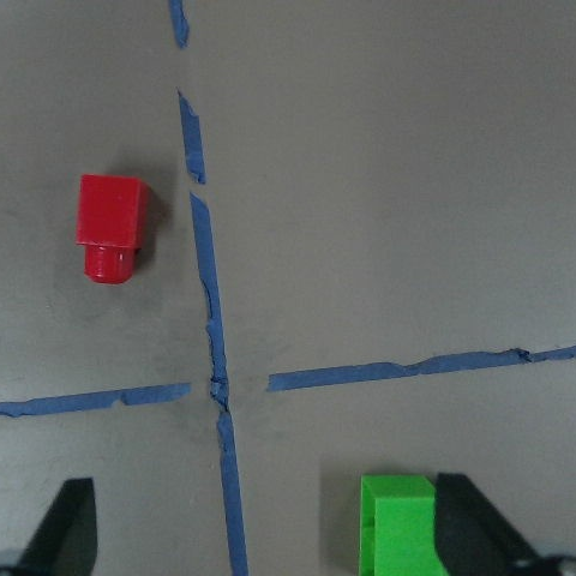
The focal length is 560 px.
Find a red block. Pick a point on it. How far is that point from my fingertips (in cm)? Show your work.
Where the fingertips would meet: at (261, 489), depth ≈ 16.0 cm
Red block: at (113, 201), depth ≈ 29.0 cm
Forward = object depth − fingertip depth = 29.0 − 16.0 = 13.0 cm
Right of the fingertips ≈ -6.8 cm
Down from the fingertips ≈ -10.3 cm
Total distance = √(forward² + right² + down²) = √(13.0² + (-6.8)² + (-10.3)²) = 17.9 cm
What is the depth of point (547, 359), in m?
0.328
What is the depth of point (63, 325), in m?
0.328
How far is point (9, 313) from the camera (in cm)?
32.8
